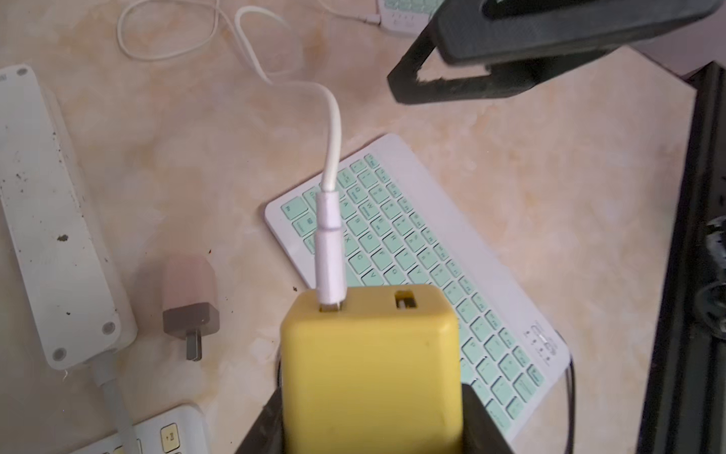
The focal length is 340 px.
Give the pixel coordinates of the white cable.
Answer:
(331, 145)

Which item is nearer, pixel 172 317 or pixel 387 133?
pixel 172 317

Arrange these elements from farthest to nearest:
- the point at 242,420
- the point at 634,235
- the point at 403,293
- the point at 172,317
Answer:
the point at 634,235 > the point at 242,420 > the point at 172,317 > the point at 403,293

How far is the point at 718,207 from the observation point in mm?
375

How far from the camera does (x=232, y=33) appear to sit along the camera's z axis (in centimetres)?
34.8

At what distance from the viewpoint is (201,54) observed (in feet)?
1.089

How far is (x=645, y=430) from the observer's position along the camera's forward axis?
11.20 inches

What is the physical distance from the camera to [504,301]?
0.960ft

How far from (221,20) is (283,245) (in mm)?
245

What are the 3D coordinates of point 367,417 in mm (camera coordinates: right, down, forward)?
(1, 37, 71)

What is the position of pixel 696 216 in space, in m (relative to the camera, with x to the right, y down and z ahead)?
(0.376, -0.011, 0.376)

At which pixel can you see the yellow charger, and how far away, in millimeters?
(366,344), 71 millimeters

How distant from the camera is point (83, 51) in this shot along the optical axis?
1.013ft

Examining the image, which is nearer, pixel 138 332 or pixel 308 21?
pixel 138 332

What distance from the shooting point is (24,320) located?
0.760 feet

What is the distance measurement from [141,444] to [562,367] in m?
0.310

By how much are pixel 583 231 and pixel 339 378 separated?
35.6 centimetres

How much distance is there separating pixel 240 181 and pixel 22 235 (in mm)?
142

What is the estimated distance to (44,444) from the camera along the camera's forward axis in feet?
0.695
